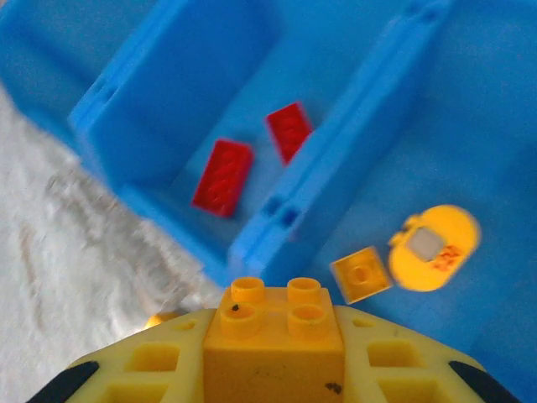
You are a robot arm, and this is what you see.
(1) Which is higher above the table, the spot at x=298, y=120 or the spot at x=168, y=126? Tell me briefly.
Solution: Of the spot at x=298, y=120 and the spot at x=168, y=126, the spot at x=168, y=126 is higher.
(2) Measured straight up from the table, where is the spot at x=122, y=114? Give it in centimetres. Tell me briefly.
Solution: Relative to the table, the height of the spot at x=122, y=114 is 9.9 cm.
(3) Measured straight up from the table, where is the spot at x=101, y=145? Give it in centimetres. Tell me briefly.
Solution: Measured up from the table, the spot at x=101, y=145 is at 9.8 cm.
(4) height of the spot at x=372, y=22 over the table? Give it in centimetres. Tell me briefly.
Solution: The spot at x=372, y=22 is 5.7 cm above the table.
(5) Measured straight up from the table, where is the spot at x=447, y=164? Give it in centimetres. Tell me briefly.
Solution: The spot at x=447, y=164 is 0.0 cm above the table.
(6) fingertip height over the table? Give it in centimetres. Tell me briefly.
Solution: The tool tip's height over the table is 18.1 cm.
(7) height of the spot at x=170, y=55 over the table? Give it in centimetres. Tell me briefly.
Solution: Relative to the table, the height of the spot at x=170, y=55 is 9.6 cm.
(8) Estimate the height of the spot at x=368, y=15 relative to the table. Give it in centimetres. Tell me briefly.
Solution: Relative to the table, the height of the spot at x=368, y=15 is 6.2 cm.
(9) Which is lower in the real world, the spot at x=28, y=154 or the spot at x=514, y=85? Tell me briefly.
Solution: Of the spot at x=28, y=154 and the spot at x=514, y=85, the spot at x=28, y=154 is lower.
